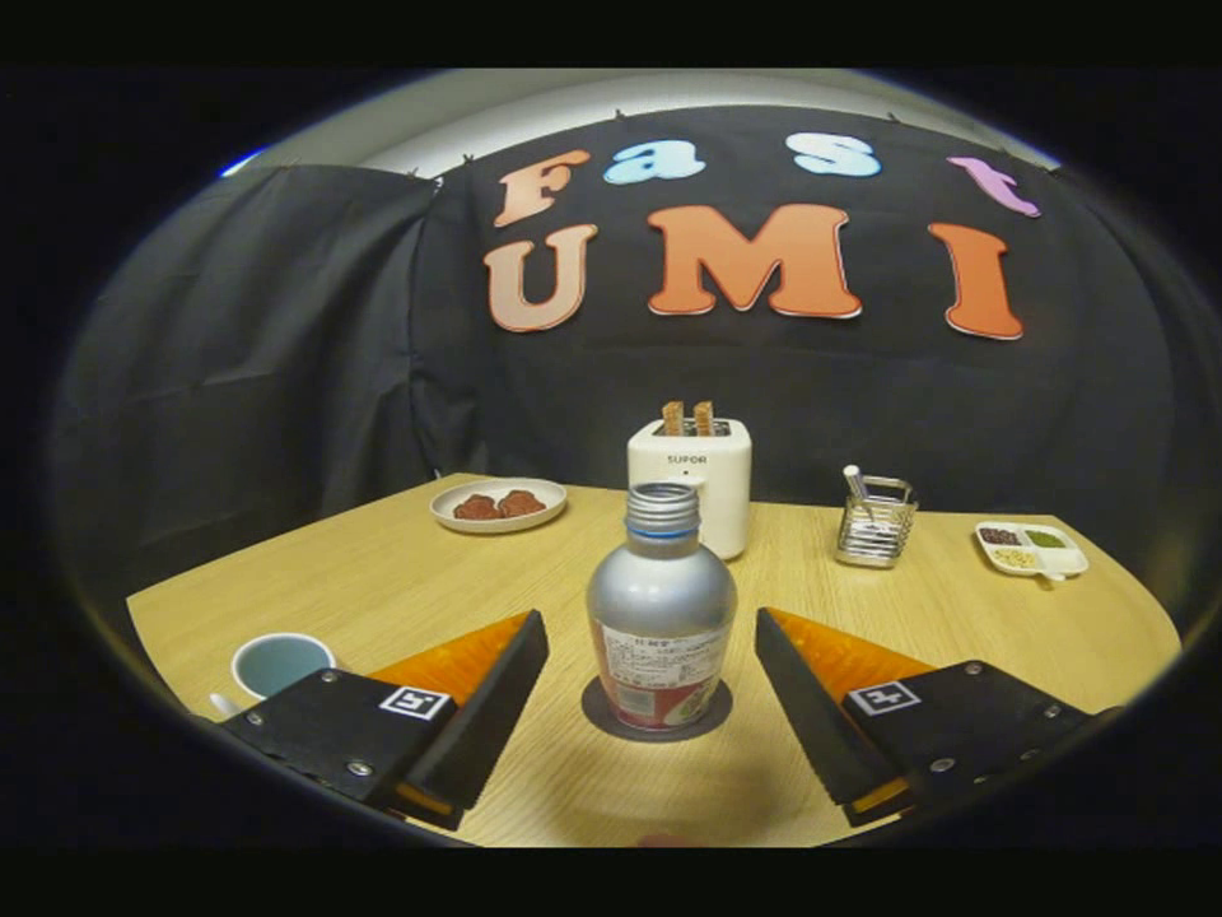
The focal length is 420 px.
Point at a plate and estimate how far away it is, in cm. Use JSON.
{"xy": [483, 526], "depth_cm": 52.6}
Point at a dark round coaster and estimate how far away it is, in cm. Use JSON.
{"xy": [596, 704], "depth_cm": 25.2}
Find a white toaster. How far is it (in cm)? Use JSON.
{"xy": [693, 460], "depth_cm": 45.1}
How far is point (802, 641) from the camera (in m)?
0.12
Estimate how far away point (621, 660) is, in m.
0.19
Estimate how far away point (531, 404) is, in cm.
93.5
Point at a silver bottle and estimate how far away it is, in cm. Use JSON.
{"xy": [663, 583], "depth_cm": 17.7}
